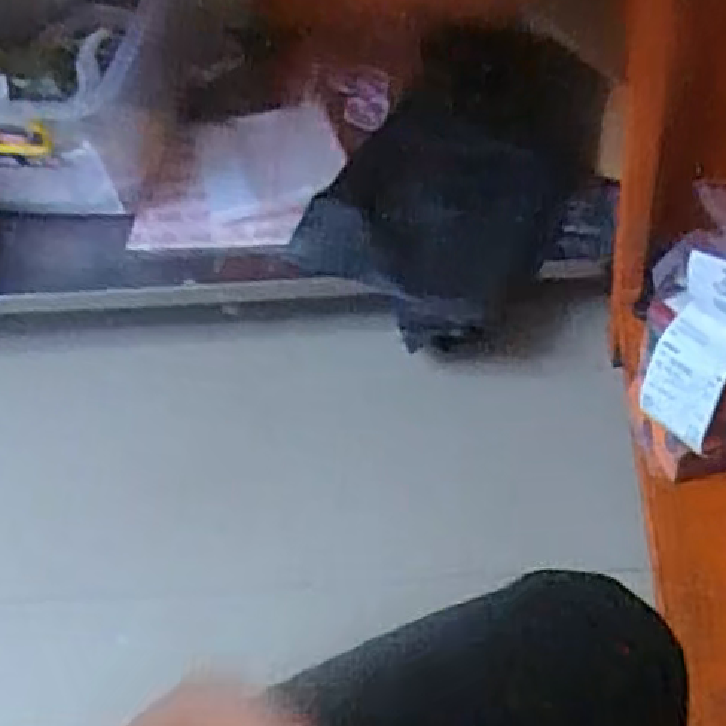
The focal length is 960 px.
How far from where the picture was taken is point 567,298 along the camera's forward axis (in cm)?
123.6

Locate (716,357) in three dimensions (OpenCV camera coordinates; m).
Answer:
(0.320, -0.004, 0.842)

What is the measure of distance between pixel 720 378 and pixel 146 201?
86.5cm

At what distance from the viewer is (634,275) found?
3.822ft

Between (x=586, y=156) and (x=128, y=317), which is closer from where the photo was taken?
(x=586, y=156)

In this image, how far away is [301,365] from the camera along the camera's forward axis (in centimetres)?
136.9

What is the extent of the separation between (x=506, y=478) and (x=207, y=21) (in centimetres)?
81.4

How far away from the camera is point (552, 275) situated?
1258 mm

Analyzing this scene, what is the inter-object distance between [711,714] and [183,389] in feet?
2.77

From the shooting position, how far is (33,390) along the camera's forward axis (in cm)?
145.0

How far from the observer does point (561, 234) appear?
1.26m

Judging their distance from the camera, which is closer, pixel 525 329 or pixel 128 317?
pixel 525 329

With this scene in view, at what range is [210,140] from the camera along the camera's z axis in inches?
56.19

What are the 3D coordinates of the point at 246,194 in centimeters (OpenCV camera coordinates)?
(-16.0, -24.0, 137.5)

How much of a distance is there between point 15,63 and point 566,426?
2.838 feet

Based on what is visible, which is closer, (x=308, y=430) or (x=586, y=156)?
(x=586, y=156)

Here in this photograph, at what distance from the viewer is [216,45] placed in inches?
58.84

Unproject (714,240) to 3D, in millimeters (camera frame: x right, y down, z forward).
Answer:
(315, -110, 823)

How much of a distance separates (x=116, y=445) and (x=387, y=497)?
39.4 centimetres

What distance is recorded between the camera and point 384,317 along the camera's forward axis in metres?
1.29

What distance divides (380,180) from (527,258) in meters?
0.23
